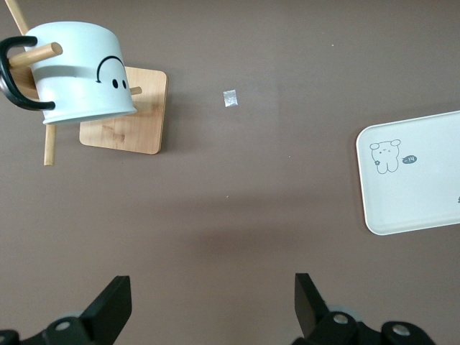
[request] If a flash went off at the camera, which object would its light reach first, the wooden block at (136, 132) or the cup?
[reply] the cup
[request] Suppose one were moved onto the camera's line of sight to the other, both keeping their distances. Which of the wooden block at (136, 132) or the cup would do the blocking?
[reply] the cup
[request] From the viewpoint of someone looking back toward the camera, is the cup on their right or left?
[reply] right
